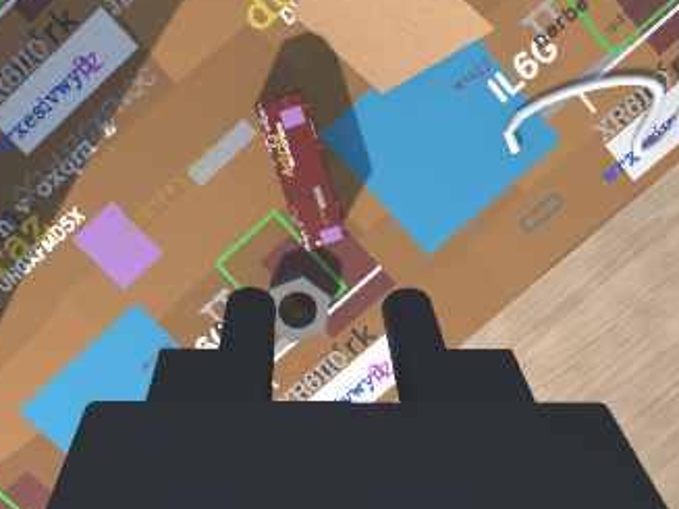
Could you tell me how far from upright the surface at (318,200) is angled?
90°
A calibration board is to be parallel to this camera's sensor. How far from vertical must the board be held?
74°
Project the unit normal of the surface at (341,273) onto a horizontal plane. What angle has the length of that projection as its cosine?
90°
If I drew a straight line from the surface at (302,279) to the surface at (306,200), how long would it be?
57 millimeters
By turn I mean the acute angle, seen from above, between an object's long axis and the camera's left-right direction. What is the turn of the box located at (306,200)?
72°
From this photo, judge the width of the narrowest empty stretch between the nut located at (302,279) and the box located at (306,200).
20 millimeters
